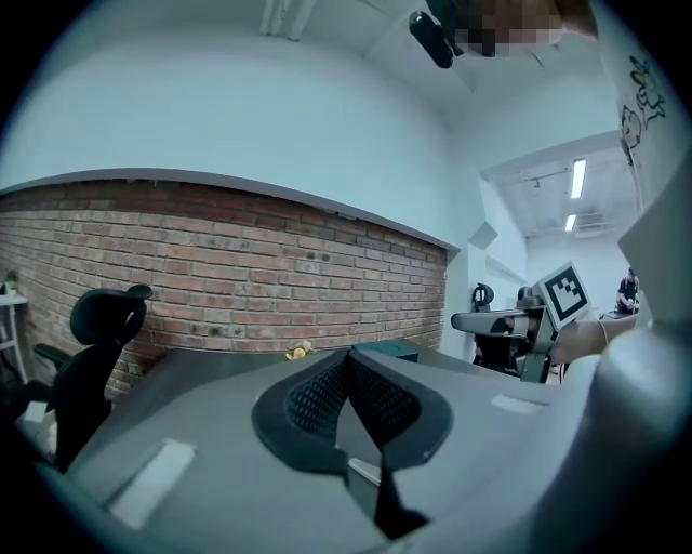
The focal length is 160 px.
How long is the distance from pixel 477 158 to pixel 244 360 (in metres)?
2.07

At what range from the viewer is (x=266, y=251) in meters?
0.64

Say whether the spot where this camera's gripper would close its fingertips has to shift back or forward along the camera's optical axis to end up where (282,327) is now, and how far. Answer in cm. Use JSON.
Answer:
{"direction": "forward", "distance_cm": 54.9}

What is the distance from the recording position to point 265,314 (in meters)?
0.63

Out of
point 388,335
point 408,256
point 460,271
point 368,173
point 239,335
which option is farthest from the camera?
point 460,271

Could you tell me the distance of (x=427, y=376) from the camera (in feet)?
0.21

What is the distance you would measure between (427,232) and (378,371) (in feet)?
3.37

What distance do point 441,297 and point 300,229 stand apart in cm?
116.4

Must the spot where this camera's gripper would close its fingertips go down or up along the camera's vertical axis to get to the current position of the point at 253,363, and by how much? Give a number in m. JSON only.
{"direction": "down", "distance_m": 0.280}

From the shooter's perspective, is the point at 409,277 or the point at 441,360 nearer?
the point at 441,360

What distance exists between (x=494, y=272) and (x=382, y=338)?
1994 mm

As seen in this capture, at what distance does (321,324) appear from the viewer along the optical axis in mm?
743

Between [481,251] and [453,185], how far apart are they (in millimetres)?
634

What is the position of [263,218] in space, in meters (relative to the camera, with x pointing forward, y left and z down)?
(0.628, 0.362, -0.237)

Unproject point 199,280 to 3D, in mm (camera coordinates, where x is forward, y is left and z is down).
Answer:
(507, 581, 27)

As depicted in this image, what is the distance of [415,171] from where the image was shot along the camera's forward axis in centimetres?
91.2

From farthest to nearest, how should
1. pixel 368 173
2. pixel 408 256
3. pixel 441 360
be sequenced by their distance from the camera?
1. pixel 408 256
2. pixel 368 173
3. pixel 441 360

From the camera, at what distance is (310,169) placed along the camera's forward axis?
59.1 cm

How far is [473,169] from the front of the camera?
105.4 centimetres

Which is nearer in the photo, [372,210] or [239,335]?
[239,335]

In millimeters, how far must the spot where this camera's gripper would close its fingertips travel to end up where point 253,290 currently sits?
636

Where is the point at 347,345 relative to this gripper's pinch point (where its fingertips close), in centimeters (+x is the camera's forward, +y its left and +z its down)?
(69.5, 1.3, 31.9)

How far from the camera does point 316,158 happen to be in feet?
1.97

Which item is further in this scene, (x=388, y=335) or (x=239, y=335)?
(x=388, y=335)

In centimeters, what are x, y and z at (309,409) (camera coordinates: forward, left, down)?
(6.2, 1.8, 6.3)

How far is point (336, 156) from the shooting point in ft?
2.12

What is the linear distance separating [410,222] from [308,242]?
561 millimetres
